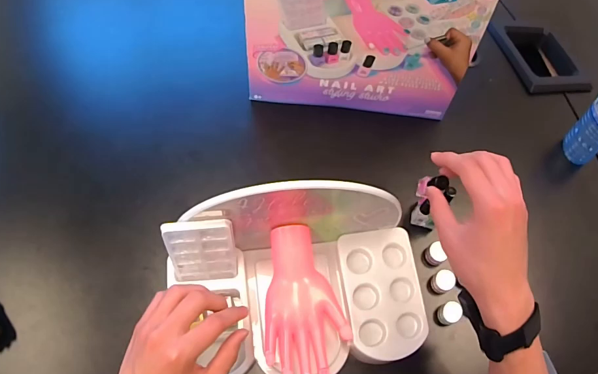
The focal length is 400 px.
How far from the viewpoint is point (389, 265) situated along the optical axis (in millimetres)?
459

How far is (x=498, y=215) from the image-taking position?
29.0cm

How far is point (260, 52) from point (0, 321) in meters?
0.522

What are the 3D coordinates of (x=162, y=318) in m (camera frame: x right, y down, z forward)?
(-0.111, 0.110, 0.305)

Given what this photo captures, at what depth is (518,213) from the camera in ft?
0.972

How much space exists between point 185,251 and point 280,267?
10.4 cm

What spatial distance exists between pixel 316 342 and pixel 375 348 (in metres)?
0.072

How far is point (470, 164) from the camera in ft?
1.047

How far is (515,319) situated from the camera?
296mm

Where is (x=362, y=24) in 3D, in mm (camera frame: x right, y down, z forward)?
(82, -200, 466)

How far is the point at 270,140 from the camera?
0.602 m

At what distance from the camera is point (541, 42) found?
2.627 ft

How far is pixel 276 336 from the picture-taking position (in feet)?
1.287

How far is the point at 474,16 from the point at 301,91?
274mm

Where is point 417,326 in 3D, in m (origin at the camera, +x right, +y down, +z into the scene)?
(0.137, 0.160, 0.427)

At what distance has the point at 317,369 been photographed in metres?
0.379
